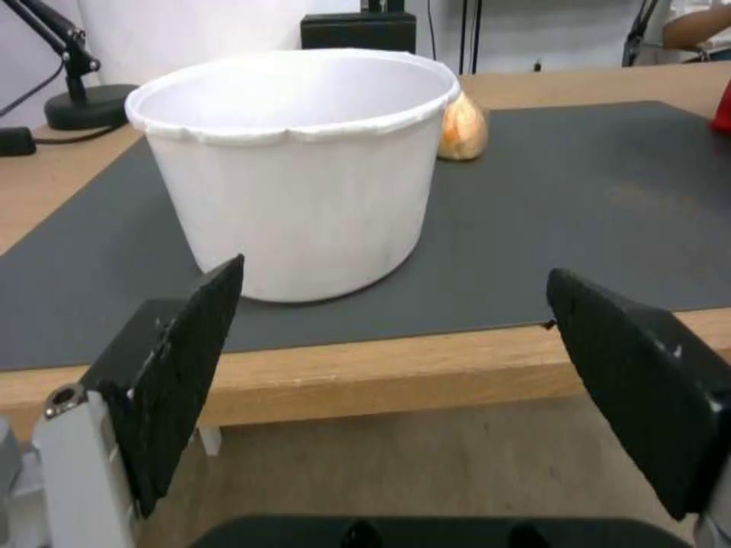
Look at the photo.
Input: Would you say the point at column 436, row 202 sits under 30 inches away from the camera?
Output: Yes
Input: I need the actual distance from the point at column 436, row 202 to the point at column 232, row 441, not the on-screen one. In inches, please.
Output: ~40.0 inches
Input: How much extra depth does the point at column 232, row 441 have over the point at column 324, row 27? In inches, please.
Output: by 20.3 inches
Input: Verify: the point at column 355, row 304 has smaller depth from the camera than the point at column 106, row 256.
Output: Yes
Input: Length of the straight line joining the point at column 324, row 27 and the point at column 106, row 256? In inches, please.
Output: I get 18.2 inches.
Input: Between the point at column 664, row 132 and the point at column 311, row 347, which is nearer the lens?
Output: The point at column 311, row 347 is nearer the lens.
